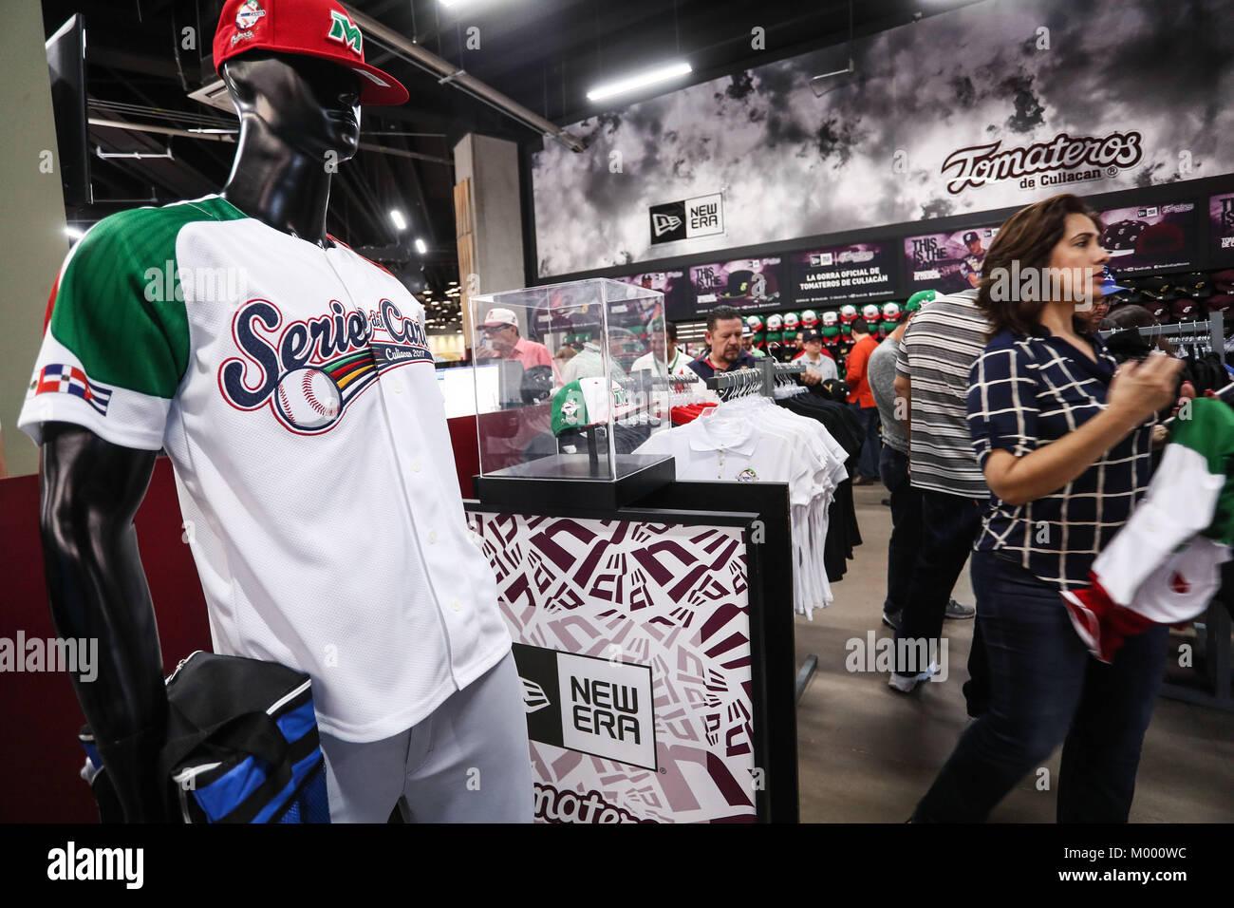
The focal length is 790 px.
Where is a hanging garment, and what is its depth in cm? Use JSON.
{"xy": [766, 461], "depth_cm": 262.1}
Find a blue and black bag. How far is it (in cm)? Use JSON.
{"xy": [237, 744], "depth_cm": 91.7}
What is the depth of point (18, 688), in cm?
144.0
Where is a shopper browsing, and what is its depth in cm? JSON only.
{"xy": [1052, 526], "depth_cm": 150.9}
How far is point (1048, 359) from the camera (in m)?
1.522
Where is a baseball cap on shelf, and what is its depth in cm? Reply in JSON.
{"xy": [588, 404], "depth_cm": 197.3}
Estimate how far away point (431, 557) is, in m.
1.103
